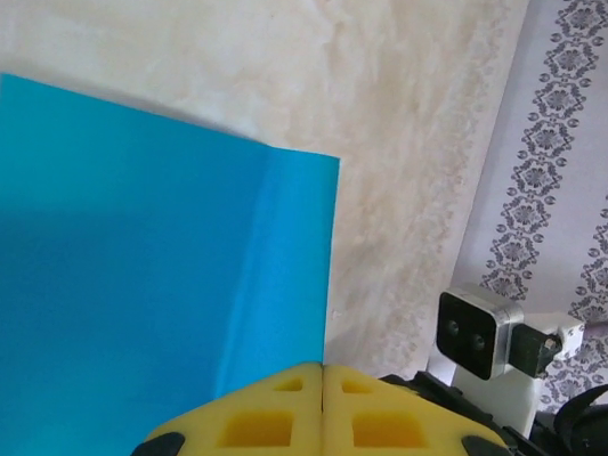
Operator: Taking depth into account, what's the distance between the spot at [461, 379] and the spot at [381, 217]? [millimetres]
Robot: roughly 116 mm
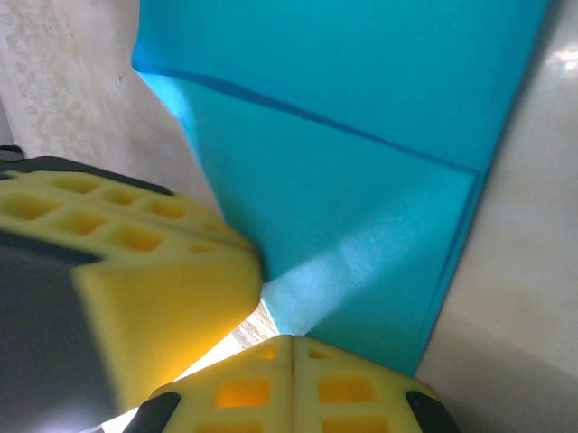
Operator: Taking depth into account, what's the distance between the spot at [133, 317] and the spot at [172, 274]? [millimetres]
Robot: roughly 11 mm
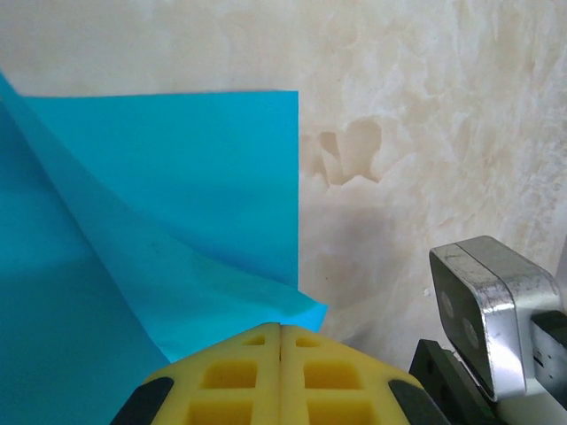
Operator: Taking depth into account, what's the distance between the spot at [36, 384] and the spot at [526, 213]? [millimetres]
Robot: roughly 415 mm
